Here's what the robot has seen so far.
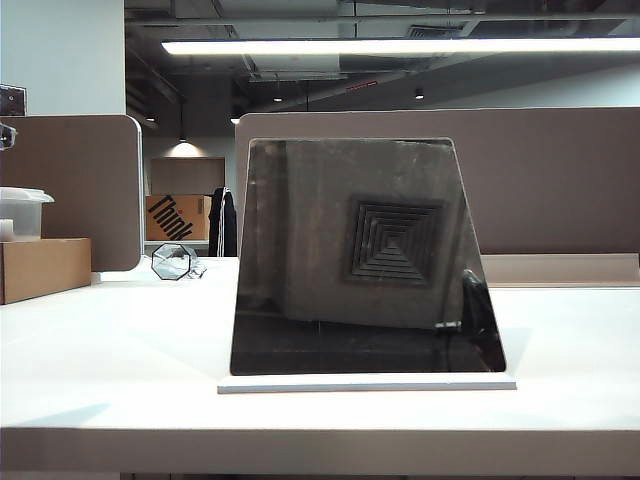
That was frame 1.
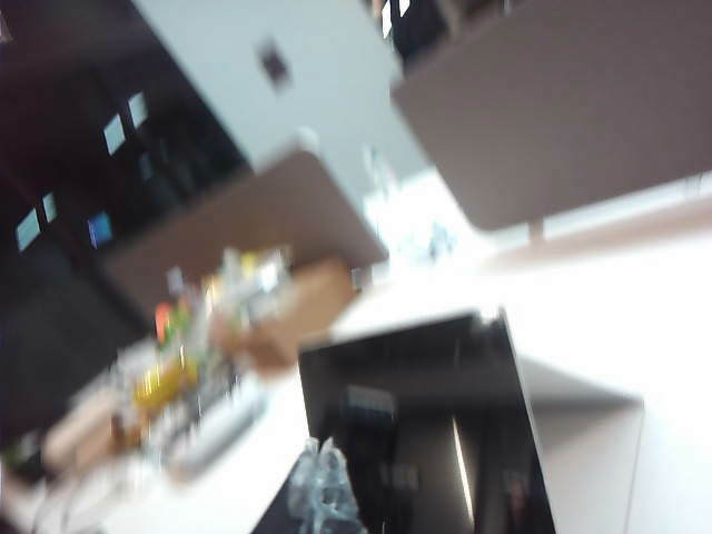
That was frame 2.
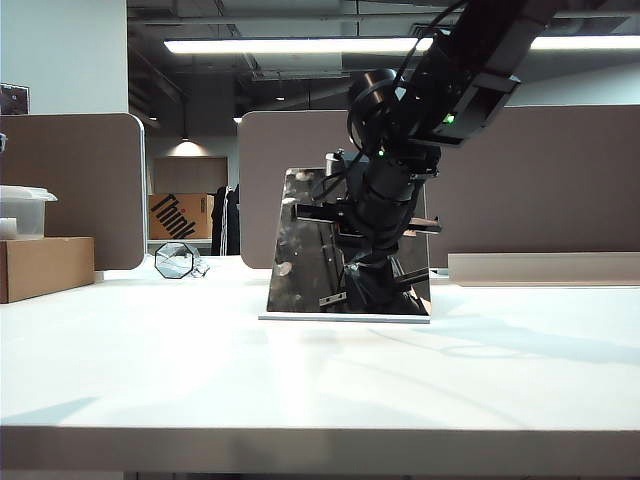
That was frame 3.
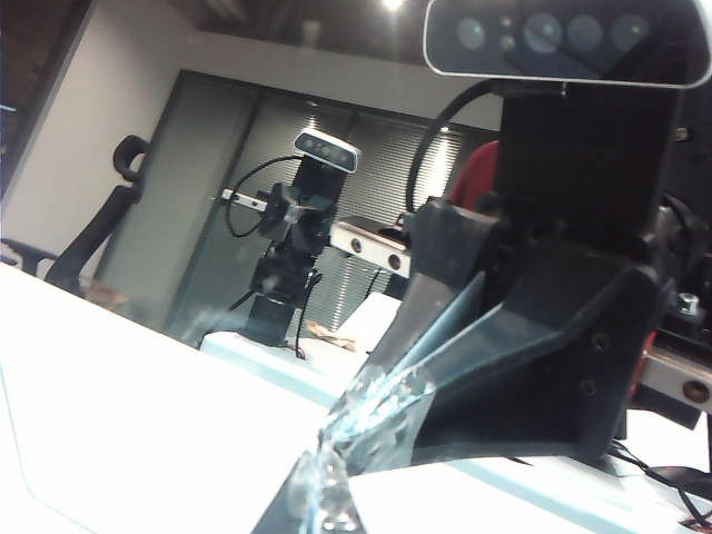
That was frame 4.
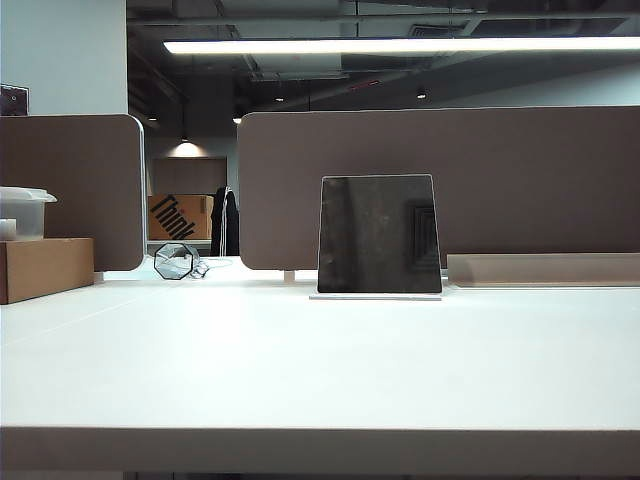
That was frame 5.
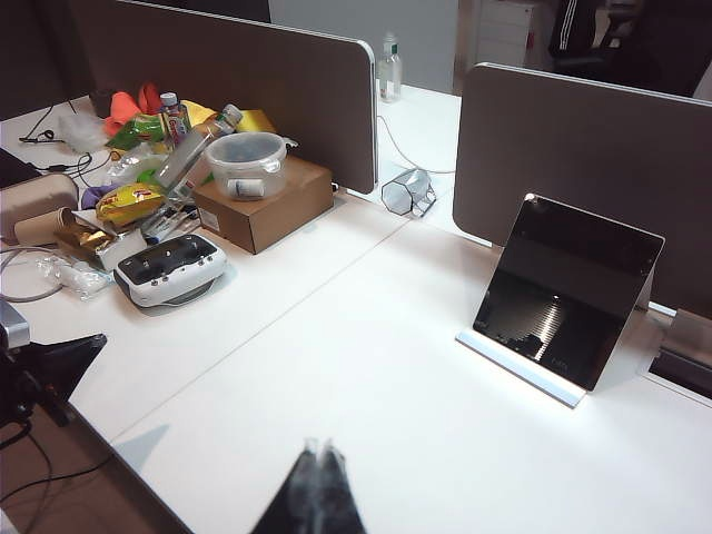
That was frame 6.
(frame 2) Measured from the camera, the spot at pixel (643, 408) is 0.41 meters away.
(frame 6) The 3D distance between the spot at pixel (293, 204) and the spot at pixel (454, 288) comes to 0.37 meters.
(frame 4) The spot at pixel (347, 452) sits 0.10 meters from the camera.
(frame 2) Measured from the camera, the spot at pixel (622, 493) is 0.36 meters away.
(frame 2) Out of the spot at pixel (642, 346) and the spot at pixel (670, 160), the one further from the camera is the spot at pixel (670, 160).
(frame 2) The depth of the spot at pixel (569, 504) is 0.38 meters.
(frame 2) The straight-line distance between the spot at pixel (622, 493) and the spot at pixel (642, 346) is 0.16 meters.
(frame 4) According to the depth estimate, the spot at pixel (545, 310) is 0.12 meters from the camera.
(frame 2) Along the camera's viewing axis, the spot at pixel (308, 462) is 0.09 meters out.
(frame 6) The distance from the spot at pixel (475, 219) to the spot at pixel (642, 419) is 0.44 meters.
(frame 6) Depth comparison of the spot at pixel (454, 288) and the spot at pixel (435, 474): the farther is the spot at pixel (454, 288).
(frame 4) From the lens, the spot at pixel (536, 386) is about 0.14 meters away.
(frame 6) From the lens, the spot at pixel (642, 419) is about 0.67 meters away.
